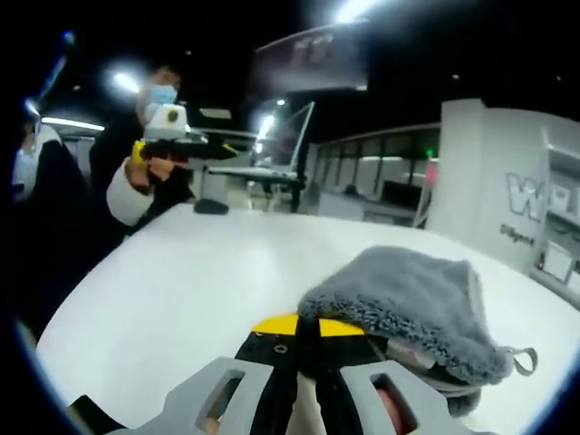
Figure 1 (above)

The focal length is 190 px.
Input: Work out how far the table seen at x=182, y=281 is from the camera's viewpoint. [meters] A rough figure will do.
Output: 0.19
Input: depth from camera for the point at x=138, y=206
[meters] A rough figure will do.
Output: 0.28
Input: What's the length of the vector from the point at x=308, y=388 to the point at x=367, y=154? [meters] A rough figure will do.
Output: 4.89
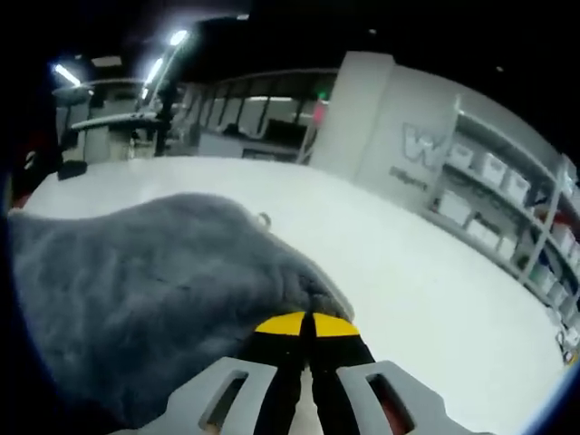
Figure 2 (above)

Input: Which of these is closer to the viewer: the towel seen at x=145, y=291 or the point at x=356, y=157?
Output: towel seen at x=145, y=291
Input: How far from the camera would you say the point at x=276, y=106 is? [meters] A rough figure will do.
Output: 3.52
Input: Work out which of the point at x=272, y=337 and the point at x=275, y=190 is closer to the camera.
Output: point at x=272, y=337
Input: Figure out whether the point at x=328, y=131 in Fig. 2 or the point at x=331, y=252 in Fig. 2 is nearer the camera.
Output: point at x=331, y=252 in Fig. 2
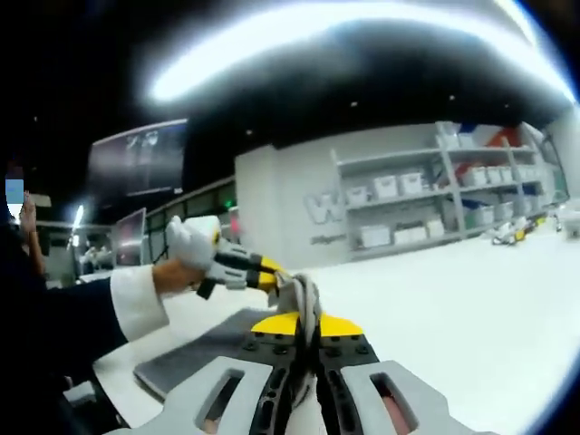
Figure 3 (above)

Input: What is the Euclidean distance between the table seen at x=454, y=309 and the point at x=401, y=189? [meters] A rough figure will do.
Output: 2.11
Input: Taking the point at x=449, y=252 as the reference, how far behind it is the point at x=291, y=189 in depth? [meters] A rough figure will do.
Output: 2.30
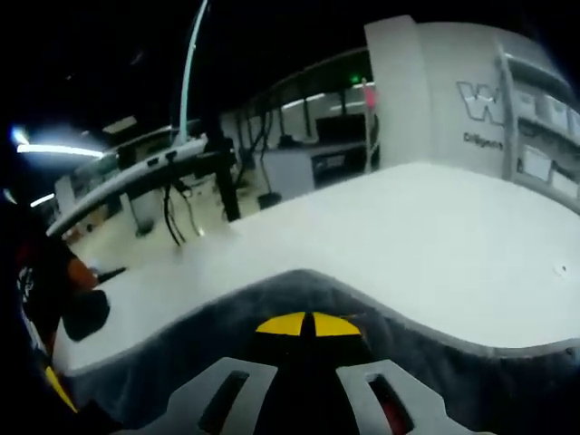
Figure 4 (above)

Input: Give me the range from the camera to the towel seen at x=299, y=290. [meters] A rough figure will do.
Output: 0.14
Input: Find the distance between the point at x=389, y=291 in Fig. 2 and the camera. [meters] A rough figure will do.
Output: 0.19
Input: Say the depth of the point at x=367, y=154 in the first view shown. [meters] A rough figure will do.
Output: 4.32
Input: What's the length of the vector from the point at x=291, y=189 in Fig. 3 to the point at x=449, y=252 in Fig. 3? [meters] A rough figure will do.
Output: 2.56
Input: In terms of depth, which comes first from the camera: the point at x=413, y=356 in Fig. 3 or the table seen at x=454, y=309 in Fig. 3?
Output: point at x=413, y=356 in Fig. 3
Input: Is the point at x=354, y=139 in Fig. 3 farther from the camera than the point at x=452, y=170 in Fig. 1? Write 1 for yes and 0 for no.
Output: 1
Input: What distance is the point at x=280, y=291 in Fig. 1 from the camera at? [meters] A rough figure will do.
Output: 0.22
